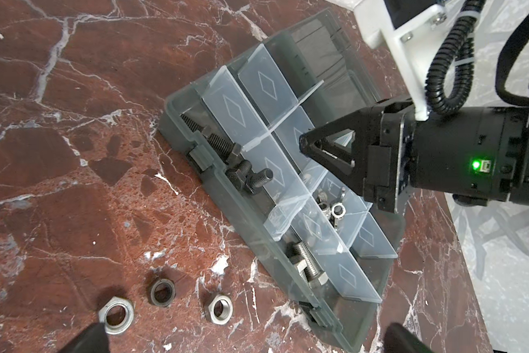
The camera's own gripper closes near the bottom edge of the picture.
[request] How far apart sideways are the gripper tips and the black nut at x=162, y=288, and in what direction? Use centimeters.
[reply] left by 7.2 centimeters
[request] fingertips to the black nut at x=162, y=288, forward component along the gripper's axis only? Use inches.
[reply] 4.4 inches
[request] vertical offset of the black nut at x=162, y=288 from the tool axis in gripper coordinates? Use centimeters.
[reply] down by 9.2 centimeters
